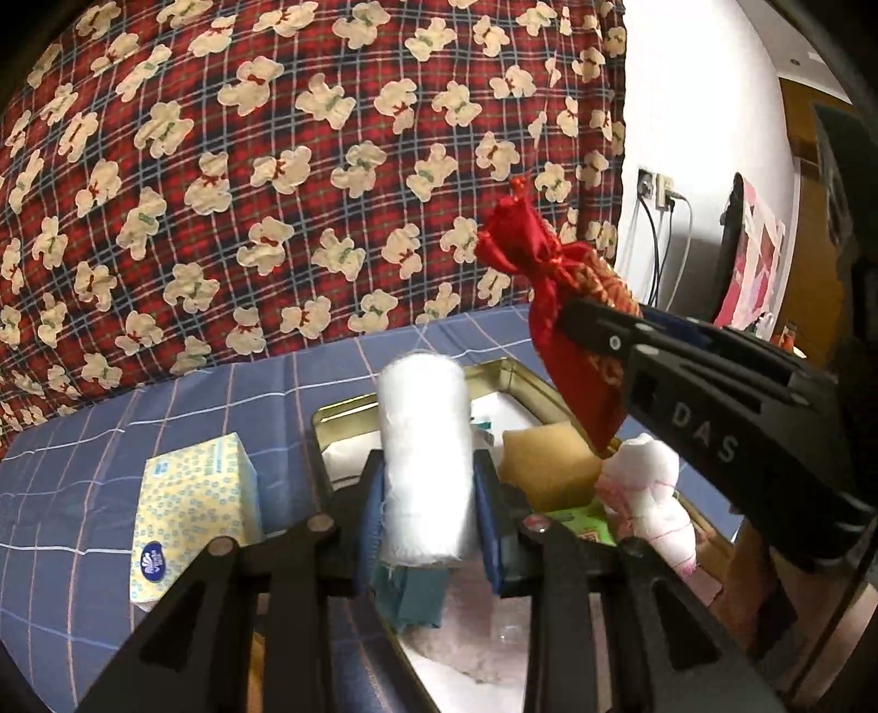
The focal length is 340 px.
How much is the width of the white soft roll near (422, 389)? Answer: 2.9 centimetres
